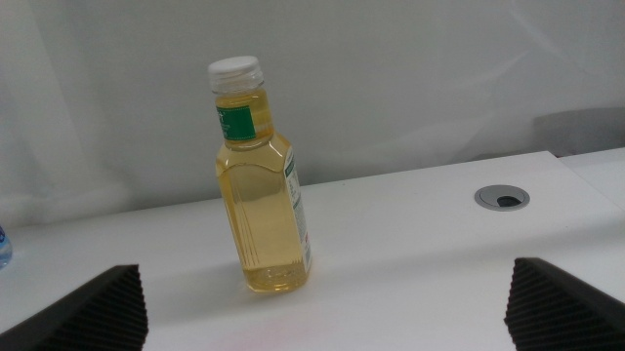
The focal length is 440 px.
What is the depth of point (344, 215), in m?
0.503
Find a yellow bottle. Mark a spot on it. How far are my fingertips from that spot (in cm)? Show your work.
Where the fingertips would meet: pixel (333, 296), depth ≈ 11.9 cm
Yellow bottle: pixel (260, 180), depth ≈ 33.7 cm
Forward = object depth − fingertip depth = 33.7 − 11.9 = 21.8 cm
Right of the fingertips ≈ -4.3 cm
Down from the fingertips ≈ -3.0 cm
Straight-line distance = √(forward² + right² + down²) = √(21.8² + (-4.3)² + (-3.0)²) = 22.4 cm
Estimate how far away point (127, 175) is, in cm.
58.3
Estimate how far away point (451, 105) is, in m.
0.581
